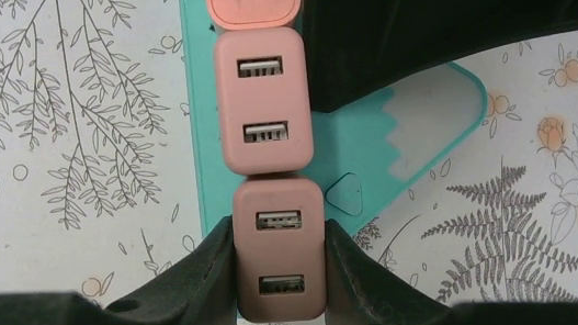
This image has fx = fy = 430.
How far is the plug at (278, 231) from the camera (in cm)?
12.1
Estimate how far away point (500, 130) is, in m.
0.229
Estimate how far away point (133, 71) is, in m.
0.186
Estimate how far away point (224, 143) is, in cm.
11.8
